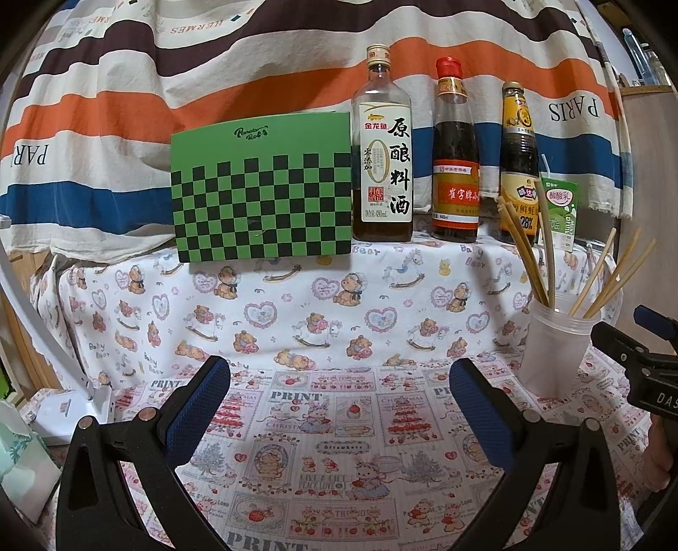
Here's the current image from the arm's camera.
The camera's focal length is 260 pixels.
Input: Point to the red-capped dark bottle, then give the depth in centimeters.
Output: (x=455, y=169), 26.7cm
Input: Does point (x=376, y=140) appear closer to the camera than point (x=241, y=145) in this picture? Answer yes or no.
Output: no
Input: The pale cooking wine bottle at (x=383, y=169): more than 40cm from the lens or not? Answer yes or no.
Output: no
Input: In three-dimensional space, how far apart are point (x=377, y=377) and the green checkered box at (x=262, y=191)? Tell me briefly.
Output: Best guess: 23.1cm.
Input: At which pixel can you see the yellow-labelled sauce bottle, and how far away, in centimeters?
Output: (x=519, y=169), 25.9cm
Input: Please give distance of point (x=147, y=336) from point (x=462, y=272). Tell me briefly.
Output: About 40.1cm apart.
